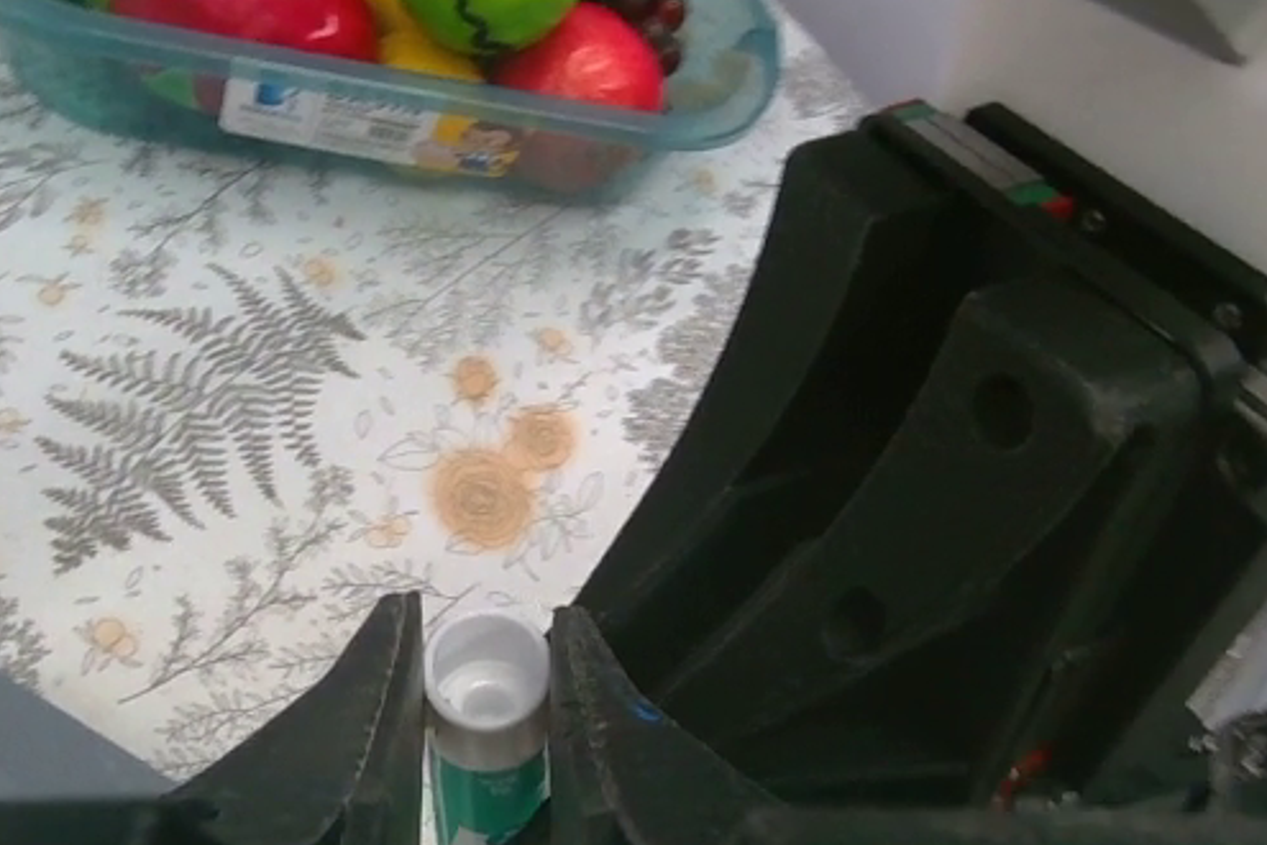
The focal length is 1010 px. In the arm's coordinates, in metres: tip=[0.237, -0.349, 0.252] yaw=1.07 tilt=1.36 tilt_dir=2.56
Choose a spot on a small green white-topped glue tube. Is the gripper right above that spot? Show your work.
Small green white-topped glue tube: pixel (487, 659)
Spot straight below the gripper: (490, 624)
Offset right in the picture ~ -0.002 m
Offset up in the picture ~ -0.007 m
Picture right, in the arm's axes = (cos(yaw), sin(yaw)) = (cos(1.07), sin(1.07)) = (0.480, 0.877)
Picture up, in the arm's axes = (-sin(yaw), cos(yaw)) = (-0.877, 0.480)
Move = offset right * picture right + offset up * picture up = -0.002 * (0.480, 0.877) + (-0.007) * (-0.877, 0.480) = (0.005, -0.005) m
Target = tip + move = (0.237, -0.349) + (0.005, -0.005) = (0.242, -0.354) m
Length of the move = sqrt(0.005**2 + (-0.005)**2) = 0.007 m
Lined up (within 0.02 m)? 0.007 < 0.02, so yes
